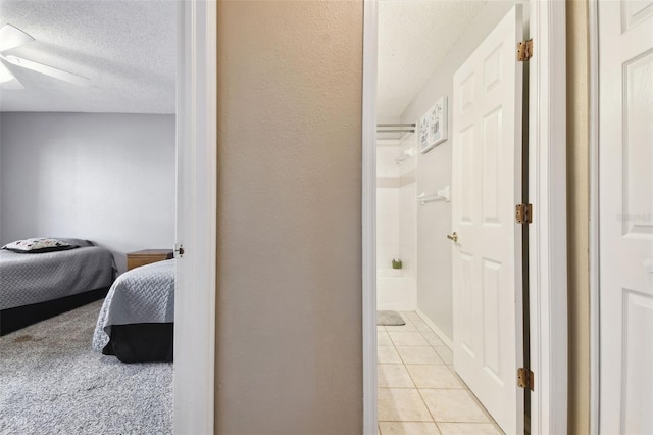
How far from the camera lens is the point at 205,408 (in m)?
1.02

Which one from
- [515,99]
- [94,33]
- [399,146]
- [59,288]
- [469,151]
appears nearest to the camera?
[515,99]

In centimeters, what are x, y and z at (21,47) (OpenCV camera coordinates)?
(-259, -144, 247)

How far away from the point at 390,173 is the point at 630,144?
3037 millimetres

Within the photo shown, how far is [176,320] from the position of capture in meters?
1.02

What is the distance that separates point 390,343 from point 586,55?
213cm

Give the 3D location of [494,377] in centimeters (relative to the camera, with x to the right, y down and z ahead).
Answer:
(83, 79, 145)

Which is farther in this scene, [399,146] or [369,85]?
[399,146]

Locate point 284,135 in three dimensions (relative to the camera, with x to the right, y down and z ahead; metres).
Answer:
(-0.16, -0.31, 1.09)

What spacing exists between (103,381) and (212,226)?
5.19 feet

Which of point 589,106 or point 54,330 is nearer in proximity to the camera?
point 589,106

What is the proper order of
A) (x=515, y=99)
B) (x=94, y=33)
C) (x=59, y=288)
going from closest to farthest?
(x=515, y=99), (x=94, y=33), (x=59, y=288)

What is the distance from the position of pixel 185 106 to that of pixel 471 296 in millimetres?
1708

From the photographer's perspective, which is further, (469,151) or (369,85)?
(469,151)

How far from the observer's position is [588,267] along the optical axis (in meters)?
1.08

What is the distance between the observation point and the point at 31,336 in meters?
2.47

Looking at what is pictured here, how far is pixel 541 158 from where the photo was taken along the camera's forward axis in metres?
1.18

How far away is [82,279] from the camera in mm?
3354

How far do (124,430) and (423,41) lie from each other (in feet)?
9.97

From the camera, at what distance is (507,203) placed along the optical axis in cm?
135

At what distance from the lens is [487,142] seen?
1545mm

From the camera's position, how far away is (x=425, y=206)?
2.93 metres

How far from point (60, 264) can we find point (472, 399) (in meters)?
3.96
